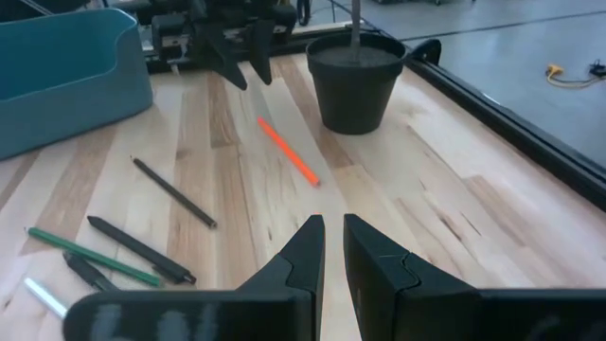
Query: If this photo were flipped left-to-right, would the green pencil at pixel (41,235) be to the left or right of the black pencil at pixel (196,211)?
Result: right
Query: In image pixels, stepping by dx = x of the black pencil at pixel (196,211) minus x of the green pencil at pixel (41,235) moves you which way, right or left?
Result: right
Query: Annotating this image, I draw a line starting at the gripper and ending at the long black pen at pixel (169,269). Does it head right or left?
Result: left
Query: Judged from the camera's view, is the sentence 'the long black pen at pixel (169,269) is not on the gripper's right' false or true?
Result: true
